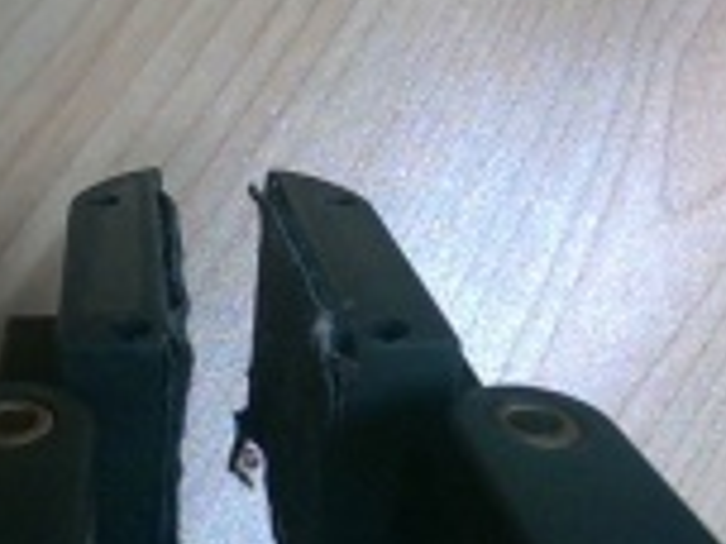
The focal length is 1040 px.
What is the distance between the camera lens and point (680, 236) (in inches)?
6.37

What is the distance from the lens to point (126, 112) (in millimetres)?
133

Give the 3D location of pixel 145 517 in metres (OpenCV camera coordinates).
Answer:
(-0.017, 0.019, 0.081)

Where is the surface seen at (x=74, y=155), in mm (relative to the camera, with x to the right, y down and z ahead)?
(-37, -15, 129)

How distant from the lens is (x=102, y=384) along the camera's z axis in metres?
0.08

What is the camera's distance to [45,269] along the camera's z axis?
125 mm

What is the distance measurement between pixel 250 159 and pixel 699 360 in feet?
0.23

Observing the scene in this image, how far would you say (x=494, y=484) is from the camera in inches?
2.77

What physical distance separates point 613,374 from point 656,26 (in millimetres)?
53

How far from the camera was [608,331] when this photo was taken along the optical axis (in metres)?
0.15

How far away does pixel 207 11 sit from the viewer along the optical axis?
14.0 cm

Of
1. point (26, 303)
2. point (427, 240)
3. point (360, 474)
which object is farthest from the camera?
point (427, 240)

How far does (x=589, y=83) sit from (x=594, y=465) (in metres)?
0.10

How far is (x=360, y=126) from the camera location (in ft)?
0.48

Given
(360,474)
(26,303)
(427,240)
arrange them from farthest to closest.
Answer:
(427,240), (26,303), (360,474)

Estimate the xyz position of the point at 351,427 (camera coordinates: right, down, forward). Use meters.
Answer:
(-0.001, 0.012, 0.080)

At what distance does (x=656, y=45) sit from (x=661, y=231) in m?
0.03

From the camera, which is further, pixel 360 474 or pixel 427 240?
pixel 427 240

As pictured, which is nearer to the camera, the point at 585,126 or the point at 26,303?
the point at 26,303

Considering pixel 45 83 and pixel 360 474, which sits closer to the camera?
pixel 360 474

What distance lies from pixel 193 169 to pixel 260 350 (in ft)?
0.13

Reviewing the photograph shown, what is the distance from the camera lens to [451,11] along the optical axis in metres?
0.15

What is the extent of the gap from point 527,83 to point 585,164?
0.046ft
